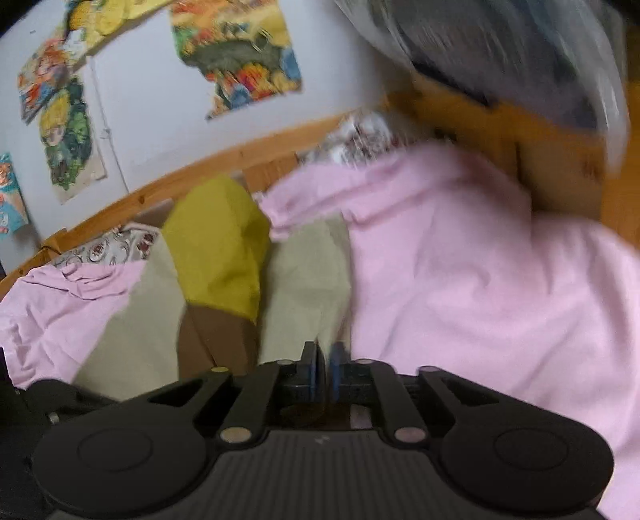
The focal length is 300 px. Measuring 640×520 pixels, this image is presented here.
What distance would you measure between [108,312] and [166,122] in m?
0.468

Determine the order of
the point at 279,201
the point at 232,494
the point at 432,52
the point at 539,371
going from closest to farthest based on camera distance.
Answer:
the point at 232,494
the point at 539,371
the point at 432,52
the point at 279,201

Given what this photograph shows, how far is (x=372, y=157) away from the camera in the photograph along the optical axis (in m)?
0.377

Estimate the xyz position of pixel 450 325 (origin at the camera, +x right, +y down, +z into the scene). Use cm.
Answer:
(7.9, 3.0, 17.3)

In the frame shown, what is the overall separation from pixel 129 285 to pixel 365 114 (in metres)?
0.551

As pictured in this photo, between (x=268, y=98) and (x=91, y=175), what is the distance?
1.862 ft

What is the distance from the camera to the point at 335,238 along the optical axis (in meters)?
0.240

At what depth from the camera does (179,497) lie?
36 mm

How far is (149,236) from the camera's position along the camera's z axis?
62.1 centimetres

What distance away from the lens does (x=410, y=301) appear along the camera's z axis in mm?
217

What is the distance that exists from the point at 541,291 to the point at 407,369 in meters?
0.113

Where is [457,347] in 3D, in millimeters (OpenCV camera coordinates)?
(78, 41, 158)

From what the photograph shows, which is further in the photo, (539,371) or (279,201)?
(279,201)

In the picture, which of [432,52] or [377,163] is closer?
[432,52]

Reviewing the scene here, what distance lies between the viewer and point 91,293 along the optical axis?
49.7 centimetres

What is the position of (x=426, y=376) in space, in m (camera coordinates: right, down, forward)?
(0.031, 0.030, 0.082)

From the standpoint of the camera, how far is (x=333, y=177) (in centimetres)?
36.9

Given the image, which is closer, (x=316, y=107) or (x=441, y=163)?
(x=441, y=163)

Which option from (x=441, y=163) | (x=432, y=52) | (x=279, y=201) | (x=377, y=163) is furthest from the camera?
(x=279, y=201)

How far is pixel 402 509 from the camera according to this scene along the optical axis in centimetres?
3.6

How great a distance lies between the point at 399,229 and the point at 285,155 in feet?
1.215

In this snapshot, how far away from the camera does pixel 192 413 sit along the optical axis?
60 millimetres

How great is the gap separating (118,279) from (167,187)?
0.780ft
